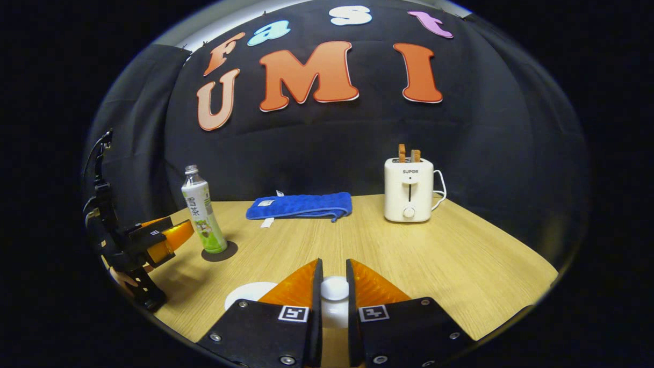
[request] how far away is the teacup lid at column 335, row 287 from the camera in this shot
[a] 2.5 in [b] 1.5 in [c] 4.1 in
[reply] [c] 4.1 in
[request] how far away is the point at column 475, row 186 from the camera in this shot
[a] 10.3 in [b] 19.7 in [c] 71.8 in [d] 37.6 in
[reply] [b] 19.7 in
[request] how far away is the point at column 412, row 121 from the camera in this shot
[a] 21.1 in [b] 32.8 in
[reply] [a] 21.1 in
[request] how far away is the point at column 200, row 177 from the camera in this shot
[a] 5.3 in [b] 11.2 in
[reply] [b] 11.2 in
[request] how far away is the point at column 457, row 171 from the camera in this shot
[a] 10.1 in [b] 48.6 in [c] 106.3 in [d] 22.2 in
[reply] [d] 22.2 in
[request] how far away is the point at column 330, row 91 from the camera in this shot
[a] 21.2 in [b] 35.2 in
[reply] [a] 21.2 in
